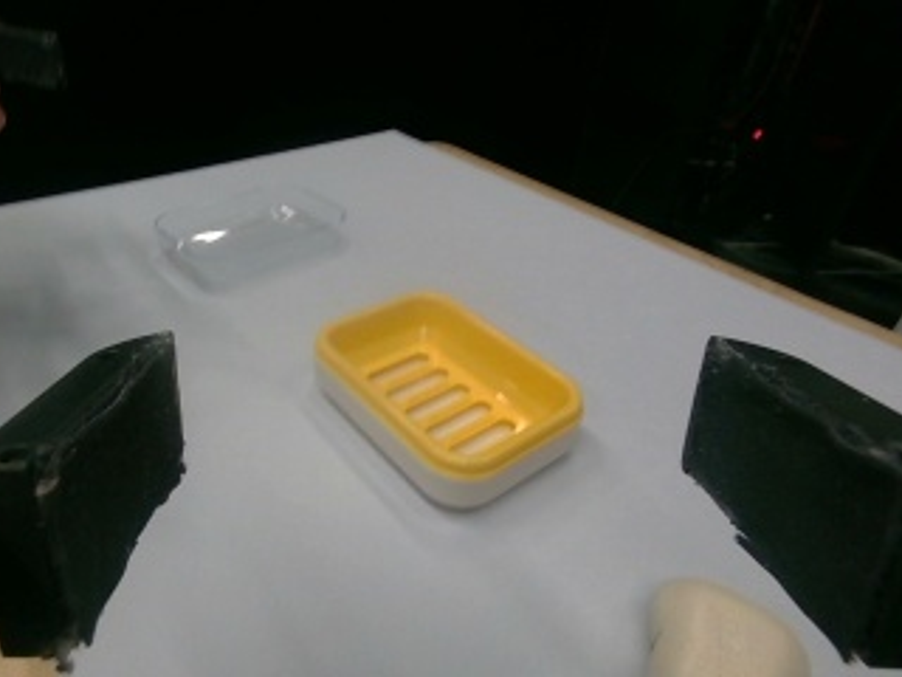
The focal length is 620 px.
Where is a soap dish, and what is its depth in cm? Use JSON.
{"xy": [449, 393], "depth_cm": 34.0}
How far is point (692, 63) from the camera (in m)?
1.83
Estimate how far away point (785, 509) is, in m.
0.07
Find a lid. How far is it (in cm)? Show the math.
Pixel: (249, 232)
Edge pixels: (171, 257), (343, 211)
Span in pixels = √((343 − 171)² + (257 − 211)²) = 178 px
Physical span ≈ 15.0 cm
Distance from the camera = focal length × physical span / span in pixels = 620 × 15.0 / 178 = 52.2 cm
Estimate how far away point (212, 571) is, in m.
0.26
